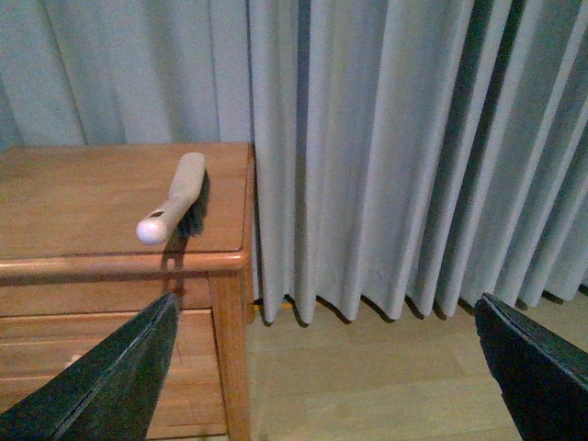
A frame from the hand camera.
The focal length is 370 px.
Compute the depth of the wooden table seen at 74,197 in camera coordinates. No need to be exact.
around 54cm
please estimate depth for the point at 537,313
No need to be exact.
around 105cm
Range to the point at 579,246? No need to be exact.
around 99cm
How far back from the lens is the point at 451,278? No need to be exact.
around 96cm
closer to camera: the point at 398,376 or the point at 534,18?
the point at 534,18
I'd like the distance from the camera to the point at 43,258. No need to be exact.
around 42cm
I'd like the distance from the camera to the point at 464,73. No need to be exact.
around 71cm
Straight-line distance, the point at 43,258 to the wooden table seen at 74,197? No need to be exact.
around 15cm
